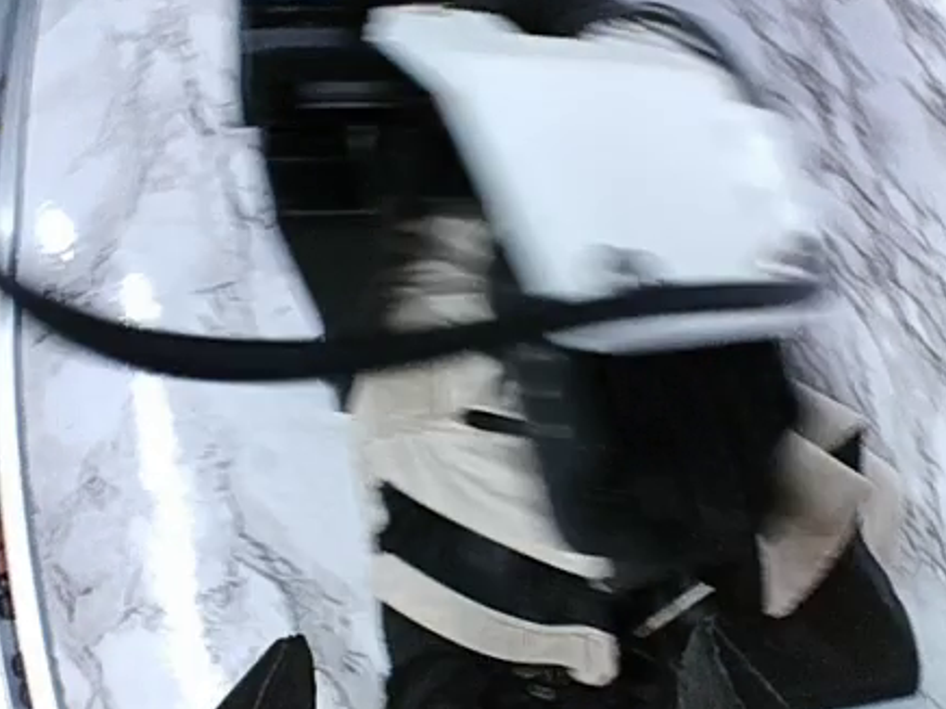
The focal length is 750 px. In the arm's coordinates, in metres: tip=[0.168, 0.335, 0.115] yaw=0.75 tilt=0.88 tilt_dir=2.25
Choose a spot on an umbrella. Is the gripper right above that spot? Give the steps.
Umbrella: at (508, 560)
Going straight down, the gripper lands at: (473, 654)
Error right in the picture ≈ 0.007 m
Error up in the picture ≈ 0.019 m
Picture right, in the arm's axes = (cos(yaw), sin(yaw)) = (cos(0.75), sin(0.75)) = (0.732, 0.682)
Picture up, in the arm's axes = (-sin(yaw), cos(yaw)) = (-0.682, 0.732)
Move = error right × picture right + error up × picture up = 0.007 × (0.732, 0.682) + 0.019 × (-0.682, 0.732) = (-0.008, 0.019) m
Target = tip + move = (0.168, 0.335) + (-0.008, 0.019) = (0.160, 0.354) m
Length of the move = √((-0.008)² + 0.019²) = 0.021 m
Lined up (within 0.02 m)? 0.021 ≥ 0.02, so no
